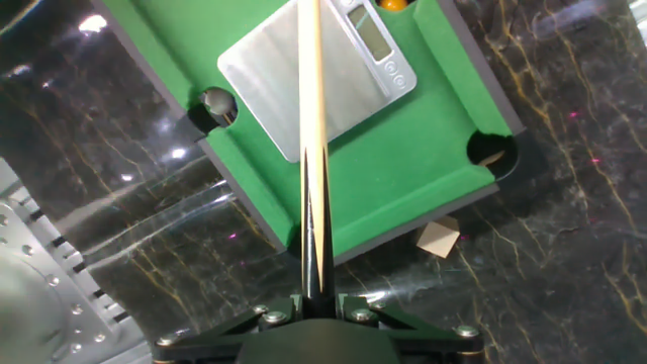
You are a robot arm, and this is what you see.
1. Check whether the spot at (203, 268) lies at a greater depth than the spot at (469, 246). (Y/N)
Y
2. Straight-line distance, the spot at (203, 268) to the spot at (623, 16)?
Straight line: 46.8 cm.
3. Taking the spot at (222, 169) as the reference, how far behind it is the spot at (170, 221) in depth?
It's 10.8 cm farther away.
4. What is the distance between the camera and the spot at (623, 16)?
I'd say 36.2 cm.
